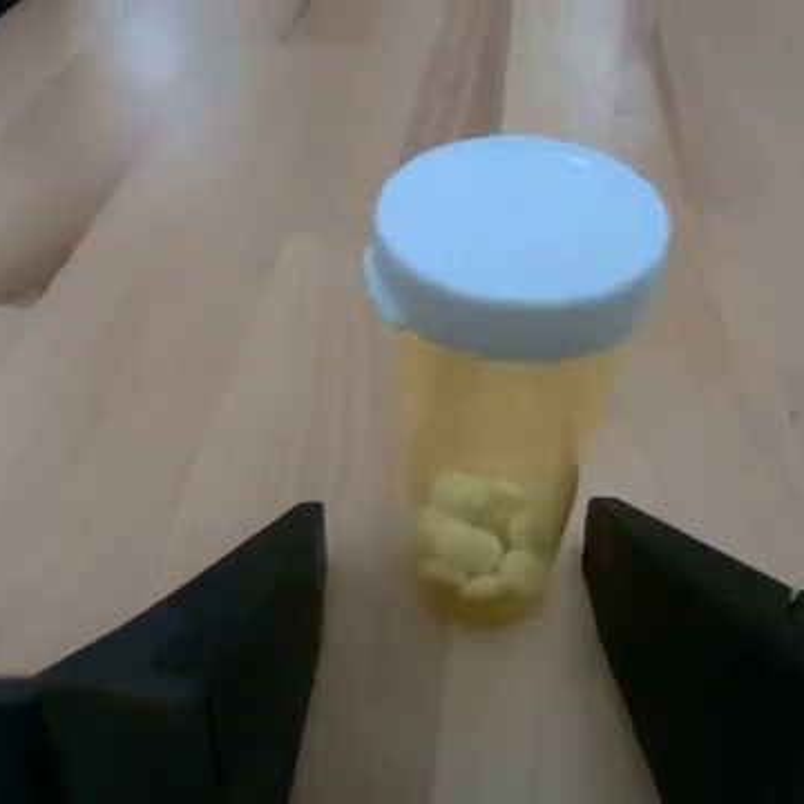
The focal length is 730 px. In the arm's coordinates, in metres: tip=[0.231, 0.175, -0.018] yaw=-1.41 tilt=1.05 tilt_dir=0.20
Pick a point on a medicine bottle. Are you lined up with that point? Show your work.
Medicine bottle: at (517, 383)
Where the gripper would land if lowered straight down: (456, 527)
Offset right in the picture ~ 0.004 m
Offset up in the picture ~ -0.014 m (measured parallel to the ground, though from here the point appears above the landing spot)
Picture right, in the arm's axes = (cos(yaw), sin(yaw)) = (cos(-1.41), sin(-1.41)) = (0.160, -0.987)
Picture up, in the arm's axes = (-sin(yaw), cos(yaw)) = (0.987, 0.160)
Move = offset right * picture right + offset up * picture up = 0.004 * (0.160, -0.987) + (-0.014) * (0.987, 0.160) = (-0.013, -0.006) m
Target = tip + move = (0.231, 0.175) + (-0.013, -0.006) = (0.218, 0.169) m
Distance to move = sqrt((-0.013)**2 + (-0.006)**2) = 0.014 m
Lined up (within 0.02 m)? 0.014 < 0.02, so yes
